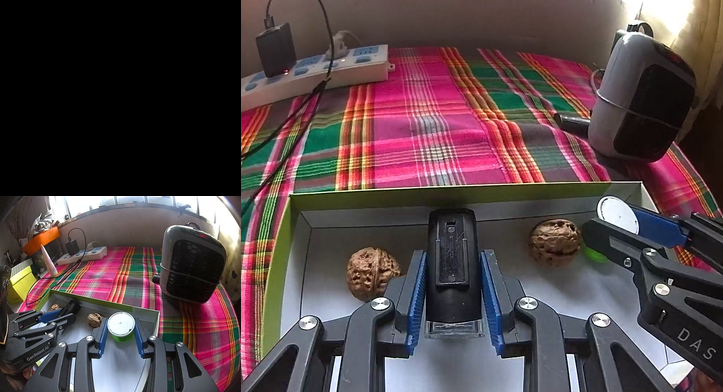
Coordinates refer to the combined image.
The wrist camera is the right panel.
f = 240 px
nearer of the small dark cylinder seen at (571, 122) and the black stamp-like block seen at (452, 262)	the black stamp-like block
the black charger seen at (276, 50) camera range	17.4 cm
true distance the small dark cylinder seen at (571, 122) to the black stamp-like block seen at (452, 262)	20.7 cm
